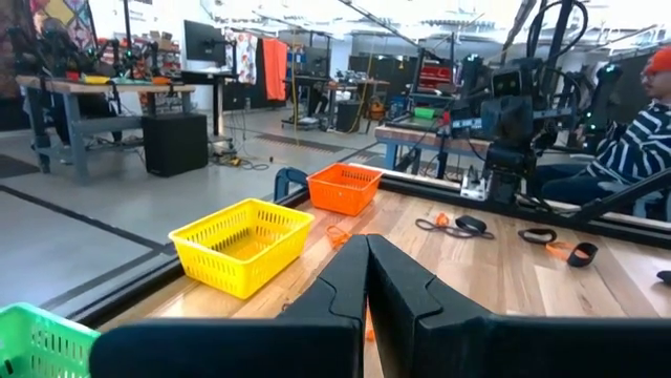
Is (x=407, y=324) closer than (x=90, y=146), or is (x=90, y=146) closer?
(x=407, y=324)

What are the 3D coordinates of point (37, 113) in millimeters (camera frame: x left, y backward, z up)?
(2753, -3079, 713)

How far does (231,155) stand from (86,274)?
2.590 m

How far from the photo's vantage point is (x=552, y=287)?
0.456 m

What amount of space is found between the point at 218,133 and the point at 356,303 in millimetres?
5025

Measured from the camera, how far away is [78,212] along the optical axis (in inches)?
95.90

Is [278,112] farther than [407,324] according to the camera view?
Yes

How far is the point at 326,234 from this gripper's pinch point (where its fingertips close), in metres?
0.444

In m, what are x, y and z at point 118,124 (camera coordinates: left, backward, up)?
(2.068, -3.184, 0.636)

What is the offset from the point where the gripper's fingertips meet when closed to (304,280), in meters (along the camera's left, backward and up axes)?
(0.051, -0.312, -0.091)

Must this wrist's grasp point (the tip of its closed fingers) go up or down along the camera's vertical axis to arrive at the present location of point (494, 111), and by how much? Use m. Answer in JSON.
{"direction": "up", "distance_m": 0.142}

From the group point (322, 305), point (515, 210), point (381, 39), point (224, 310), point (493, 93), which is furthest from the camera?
point (381, 39)

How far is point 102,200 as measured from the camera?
2.699 meters

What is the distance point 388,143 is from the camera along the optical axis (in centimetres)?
186.3

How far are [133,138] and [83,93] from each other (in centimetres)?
78.9

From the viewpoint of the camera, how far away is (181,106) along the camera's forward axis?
3736 mm

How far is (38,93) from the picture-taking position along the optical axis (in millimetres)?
3047

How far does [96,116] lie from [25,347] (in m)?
3.653

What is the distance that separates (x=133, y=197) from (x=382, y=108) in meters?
3.697

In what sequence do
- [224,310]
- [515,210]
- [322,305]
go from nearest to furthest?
[322,305] < [224,310] < [515,210]

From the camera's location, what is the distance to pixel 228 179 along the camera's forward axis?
347.0 centimetres

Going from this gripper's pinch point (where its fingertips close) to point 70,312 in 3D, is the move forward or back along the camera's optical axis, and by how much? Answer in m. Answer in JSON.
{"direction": "forward", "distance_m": 0.196}

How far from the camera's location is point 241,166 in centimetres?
390.9

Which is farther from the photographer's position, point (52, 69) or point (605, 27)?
point (605, 27)

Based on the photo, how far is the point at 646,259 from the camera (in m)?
0.557

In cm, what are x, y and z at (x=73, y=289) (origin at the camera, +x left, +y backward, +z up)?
(129.4, -164.8, -47.8)

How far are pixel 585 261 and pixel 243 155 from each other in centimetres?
416.3
